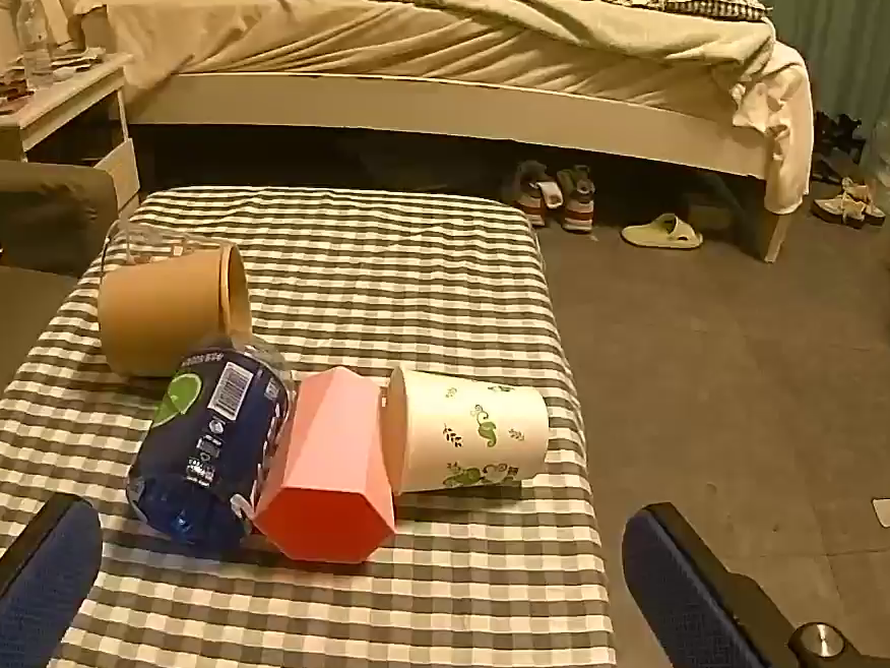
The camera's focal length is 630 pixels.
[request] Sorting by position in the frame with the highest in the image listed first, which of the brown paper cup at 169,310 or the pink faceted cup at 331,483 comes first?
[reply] the brown paper cup
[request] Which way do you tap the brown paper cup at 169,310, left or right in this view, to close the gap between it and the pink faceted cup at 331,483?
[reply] right
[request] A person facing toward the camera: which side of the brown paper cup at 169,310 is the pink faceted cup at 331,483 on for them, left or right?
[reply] left
